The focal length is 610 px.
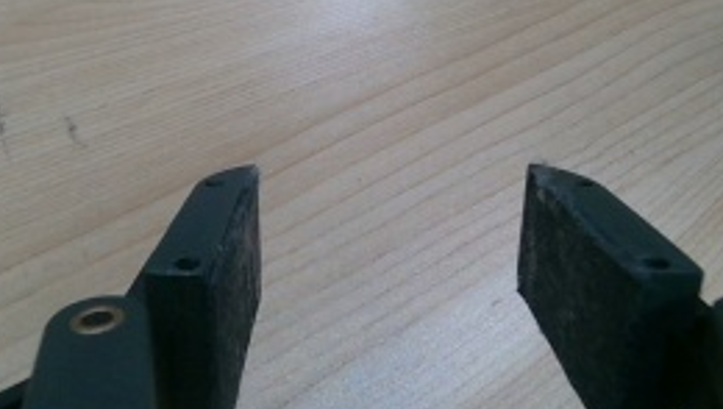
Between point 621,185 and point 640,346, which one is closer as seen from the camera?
point 640,346

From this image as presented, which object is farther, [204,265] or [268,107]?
[268,107]

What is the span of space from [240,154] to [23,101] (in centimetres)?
8.0

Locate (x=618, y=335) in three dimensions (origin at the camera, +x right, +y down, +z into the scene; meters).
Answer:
(0.032, 0.016, 0.077)

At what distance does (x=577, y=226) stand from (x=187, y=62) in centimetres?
17.1

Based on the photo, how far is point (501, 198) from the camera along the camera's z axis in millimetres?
195

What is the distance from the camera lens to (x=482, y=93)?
0.22 metres

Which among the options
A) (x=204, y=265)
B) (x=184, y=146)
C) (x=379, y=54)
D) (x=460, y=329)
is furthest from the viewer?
(x=379, y=54)

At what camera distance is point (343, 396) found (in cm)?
15.5

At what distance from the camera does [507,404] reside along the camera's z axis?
6.22 inches

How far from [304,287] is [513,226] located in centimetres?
6.7

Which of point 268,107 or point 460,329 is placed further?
point 268,107

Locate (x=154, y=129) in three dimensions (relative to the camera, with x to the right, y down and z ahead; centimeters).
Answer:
(-7.0, -2.5, 19.9)

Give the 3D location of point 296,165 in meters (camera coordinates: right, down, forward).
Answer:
(-0.022, -0.013, 0.196)

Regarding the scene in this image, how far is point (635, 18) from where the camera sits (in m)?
0.25

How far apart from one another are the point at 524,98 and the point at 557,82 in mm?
17

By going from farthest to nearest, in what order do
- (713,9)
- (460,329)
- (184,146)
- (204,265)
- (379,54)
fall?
(713,9)
(379,54)
(184,146)
(460,329)
(204,265)

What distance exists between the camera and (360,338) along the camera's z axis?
0.540 feet

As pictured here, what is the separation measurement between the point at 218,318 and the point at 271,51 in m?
0.17

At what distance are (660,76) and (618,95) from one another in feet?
0.07

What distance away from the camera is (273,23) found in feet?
0.77

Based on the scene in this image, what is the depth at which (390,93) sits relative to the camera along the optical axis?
0.22 meters

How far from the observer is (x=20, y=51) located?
21.4 cm
